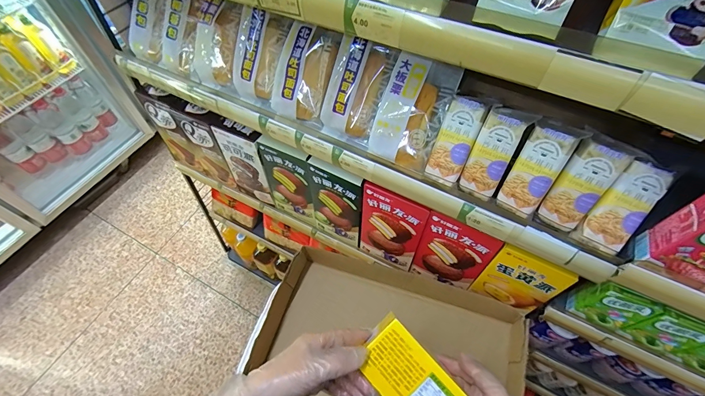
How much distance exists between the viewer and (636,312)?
1.438 ft

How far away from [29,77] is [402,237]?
153.8 centimetres

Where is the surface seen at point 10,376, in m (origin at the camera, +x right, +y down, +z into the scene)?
(-1.218, 0.636, 1.176)

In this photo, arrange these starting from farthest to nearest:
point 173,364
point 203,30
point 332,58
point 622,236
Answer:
point 173,364 > point 203,30 > point 332,58 > point 622,236

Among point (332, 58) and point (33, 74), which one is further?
point (33, 74)

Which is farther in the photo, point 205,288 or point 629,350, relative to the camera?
point 205,288

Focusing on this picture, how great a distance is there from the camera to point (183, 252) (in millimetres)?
1451

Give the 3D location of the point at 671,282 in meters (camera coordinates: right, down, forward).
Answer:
(0.352, 0.094, 0.365)

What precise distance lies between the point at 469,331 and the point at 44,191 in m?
1.74

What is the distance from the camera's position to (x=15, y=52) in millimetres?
1190

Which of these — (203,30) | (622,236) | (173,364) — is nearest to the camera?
(622,236)

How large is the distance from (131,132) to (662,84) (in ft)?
6.15

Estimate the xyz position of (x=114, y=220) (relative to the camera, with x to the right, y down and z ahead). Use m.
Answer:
(-1.096, 0.102, 1.525)

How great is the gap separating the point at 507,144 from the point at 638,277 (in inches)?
8.21

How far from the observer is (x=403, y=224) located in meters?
0.57

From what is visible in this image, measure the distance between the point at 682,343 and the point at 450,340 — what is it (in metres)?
0.31

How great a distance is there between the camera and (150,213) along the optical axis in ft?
5.10

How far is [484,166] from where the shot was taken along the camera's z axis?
425mm

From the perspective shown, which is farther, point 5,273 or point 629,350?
point 5,273

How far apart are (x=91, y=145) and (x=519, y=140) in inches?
69.39

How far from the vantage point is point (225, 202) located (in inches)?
40.61

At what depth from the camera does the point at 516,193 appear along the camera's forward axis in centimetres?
41.9

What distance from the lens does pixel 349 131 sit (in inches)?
19.55
